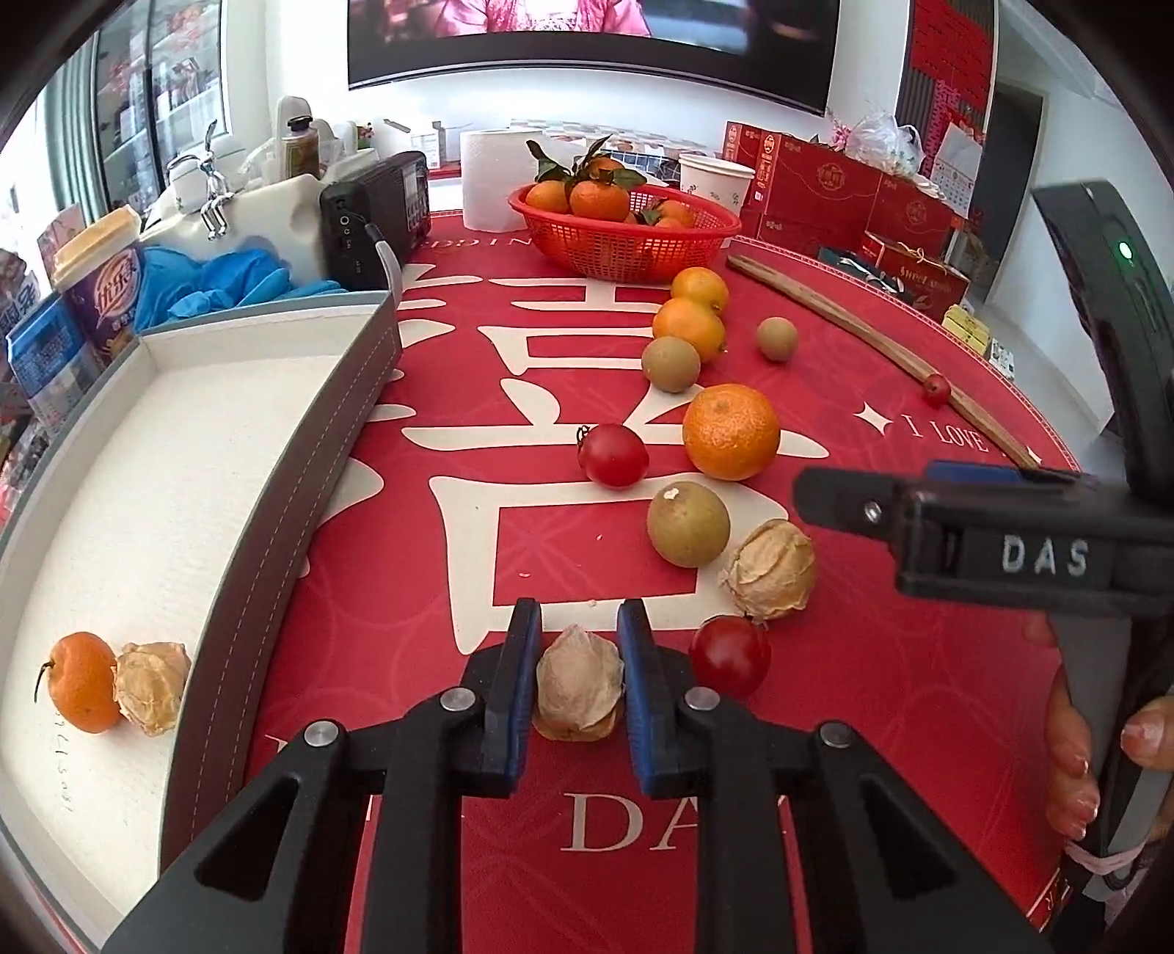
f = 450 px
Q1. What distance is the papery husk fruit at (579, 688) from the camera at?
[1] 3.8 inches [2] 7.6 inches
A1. 1

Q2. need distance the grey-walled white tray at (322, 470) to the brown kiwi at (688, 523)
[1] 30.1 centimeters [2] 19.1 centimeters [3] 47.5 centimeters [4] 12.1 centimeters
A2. 4

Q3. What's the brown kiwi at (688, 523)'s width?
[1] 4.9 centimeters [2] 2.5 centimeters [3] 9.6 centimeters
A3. 2

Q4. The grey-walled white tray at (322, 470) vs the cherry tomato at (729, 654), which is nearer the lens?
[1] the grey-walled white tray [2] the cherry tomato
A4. 2

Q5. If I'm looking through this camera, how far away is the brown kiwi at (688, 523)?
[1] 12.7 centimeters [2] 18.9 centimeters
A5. 1

